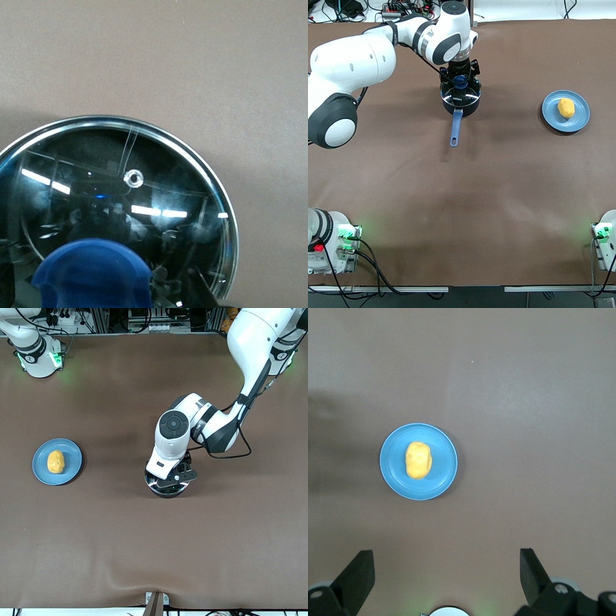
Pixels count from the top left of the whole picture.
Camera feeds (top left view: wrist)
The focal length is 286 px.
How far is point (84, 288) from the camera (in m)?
0.136
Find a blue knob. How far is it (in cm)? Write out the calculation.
Position in the image: (92, 296)
Edge pixels: (40, 292), (150, 292)
Size in pixels = 150 - 40 = 110 px
Physical size: about 5.2 cm
Depth = focal length * physical size / size in pixels = 286 * 5.2 / 110 = 13.5 cm
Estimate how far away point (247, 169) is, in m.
0.254
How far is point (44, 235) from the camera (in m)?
0.194
